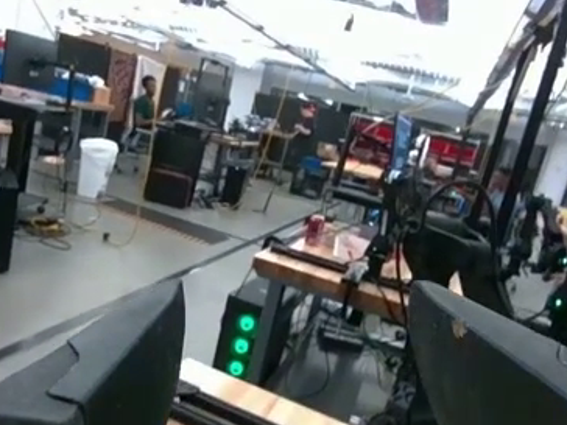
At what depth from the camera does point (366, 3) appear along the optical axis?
513.7 cm

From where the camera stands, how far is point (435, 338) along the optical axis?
94 millimetres

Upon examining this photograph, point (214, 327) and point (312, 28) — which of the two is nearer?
point (214, 327)

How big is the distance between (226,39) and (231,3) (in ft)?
1.216

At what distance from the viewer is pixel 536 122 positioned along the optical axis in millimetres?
1598

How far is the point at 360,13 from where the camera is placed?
5199 millimetres

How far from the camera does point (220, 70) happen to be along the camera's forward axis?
562.1cm

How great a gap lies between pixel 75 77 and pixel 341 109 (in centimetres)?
274.4

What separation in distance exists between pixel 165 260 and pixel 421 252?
3655 millimetres

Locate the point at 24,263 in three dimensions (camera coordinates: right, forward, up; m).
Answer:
(-1.804, 3.398, -0.357)

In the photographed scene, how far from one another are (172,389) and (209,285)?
3.779m

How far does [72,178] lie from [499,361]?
5.731 metres

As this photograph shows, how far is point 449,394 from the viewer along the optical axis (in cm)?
9.0

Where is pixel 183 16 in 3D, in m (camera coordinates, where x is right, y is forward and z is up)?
(-1.108, 5.495, 2.151)

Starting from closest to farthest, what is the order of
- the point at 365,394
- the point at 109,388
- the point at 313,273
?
the point at 109,388
the point at 313,273
the point at 365,394

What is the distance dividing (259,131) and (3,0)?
287.1 cm

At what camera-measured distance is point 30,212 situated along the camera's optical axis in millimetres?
4199

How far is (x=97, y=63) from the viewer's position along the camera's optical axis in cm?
520.5

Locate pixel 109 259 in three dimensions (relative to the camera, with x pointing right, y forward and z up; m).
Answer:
(-1.349, 3.840, -0.362)

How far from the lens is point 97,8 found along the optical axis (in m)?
5.273

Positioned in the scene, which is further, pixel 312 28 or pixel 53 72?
pixel 312 28

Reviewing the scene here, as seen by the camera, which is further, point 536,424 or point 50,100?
point 50,100

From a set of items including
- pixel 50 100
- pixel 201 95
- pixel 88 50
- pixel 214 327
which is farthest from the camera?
pixel 201 95
